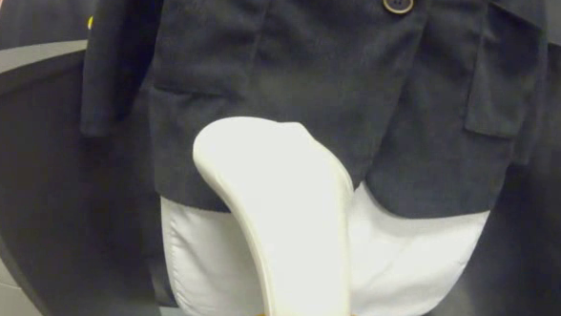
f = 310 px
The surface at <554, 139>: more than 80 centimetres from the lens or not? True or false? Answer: False.
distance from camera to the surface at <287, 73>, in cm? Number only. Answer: 19.1
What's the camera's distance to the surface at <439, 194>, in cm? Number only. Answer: 22.2
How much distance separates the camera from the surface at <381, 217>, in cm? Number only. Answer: 23.4
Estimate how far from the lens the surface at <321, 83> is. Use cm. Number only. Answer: 19.2
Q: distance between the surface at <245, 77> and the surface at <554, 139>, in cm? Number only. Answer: 54.8
